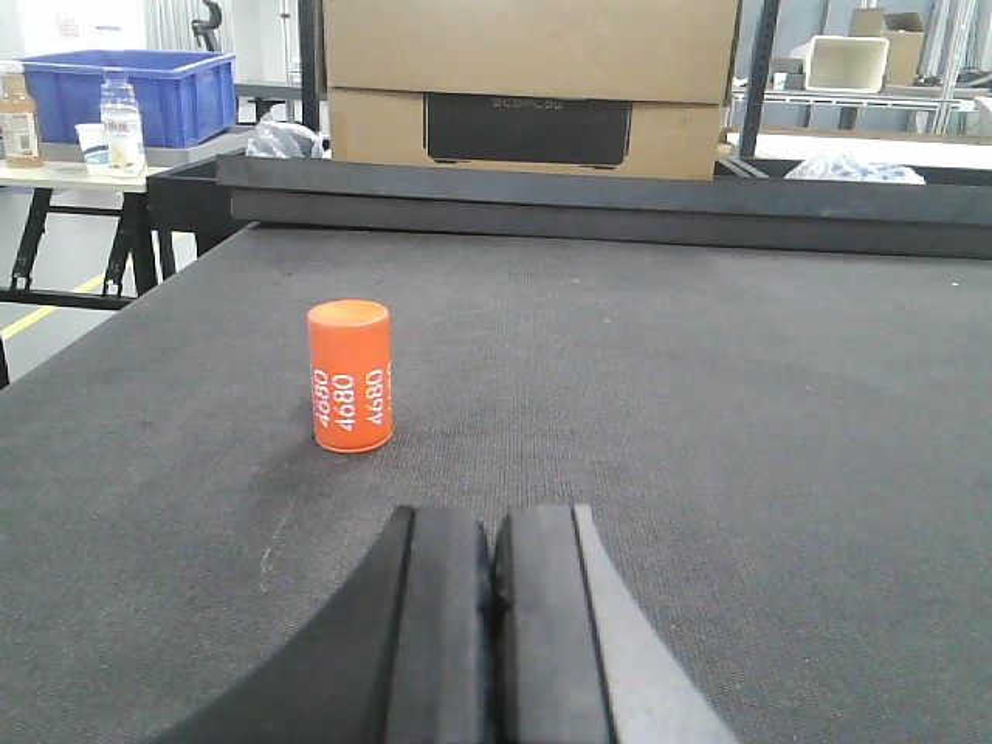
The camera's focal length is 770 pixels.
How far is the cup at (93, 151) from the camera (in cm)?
136.2
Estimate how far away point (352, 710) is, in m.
0.07
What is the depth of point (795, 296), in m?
0.75
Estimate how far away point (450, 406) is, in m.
0.51
